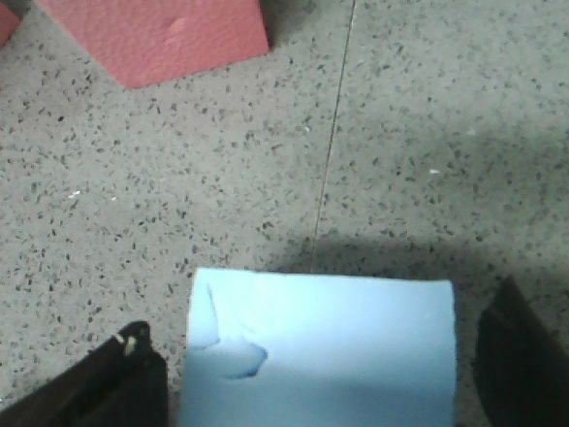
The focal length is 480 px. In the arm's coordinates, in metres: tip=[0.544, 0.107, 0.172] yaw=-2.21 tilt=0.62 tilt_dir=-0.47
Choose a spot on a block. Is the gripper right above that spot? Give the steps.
Block: at (147, 41)
Going straight down, the gripper lands at: (319, 352)
Offset right in the image ≈ -0.059 m
Offset up in the image ≈ 0.104 m
Image right, in the arm's axes = (cos(yaw), sin(yaw)) = (cos(-2.21), sin(-2.21)) = (-0.597, -0.803)
Image up, in the arm's axes = (-sin(yaw), cos(yaw)) = (0.803, -0.597)
Move = offset right × image right + offset up × image up = -0.059 × (-0.597, -0.803) + 0.104 × (0.803, -0.597) = (0.119, -0.015) m
New position = tip + move = (0.544, 0.107) + (0.119, -0.015) = (0.663, 0.092) m
Distance to move = √(0.119² + (-0.015)²) = 0.120 m
Lined up (within 0.02 m)? 0.120 ≥ 0.02, so no
